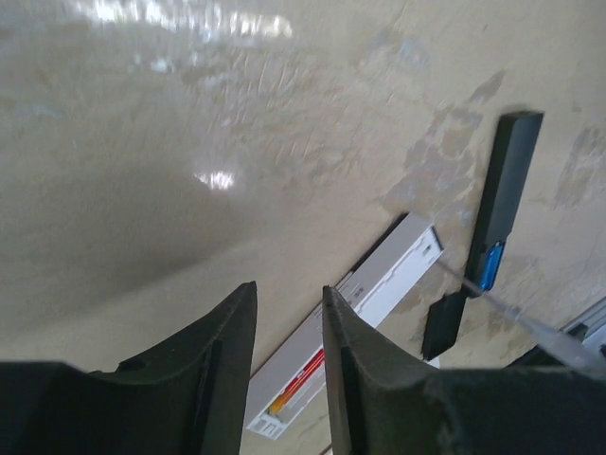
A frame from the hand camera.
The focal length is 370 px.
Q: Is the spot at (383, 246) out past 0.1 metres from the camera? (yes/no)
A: yes
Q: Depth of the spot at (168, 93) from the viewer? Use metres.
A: about 0.129 metres
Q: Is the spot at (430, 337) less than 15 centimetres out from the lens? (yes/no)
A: no
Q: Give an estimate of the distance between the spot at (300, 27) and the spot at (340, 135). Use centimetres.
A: about 5.1 centimetres
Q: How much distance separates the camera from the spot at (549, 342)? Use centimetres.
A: about 20.0 centimetres
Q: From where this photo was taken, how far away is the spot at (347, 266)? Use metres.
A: about 0.217 metres
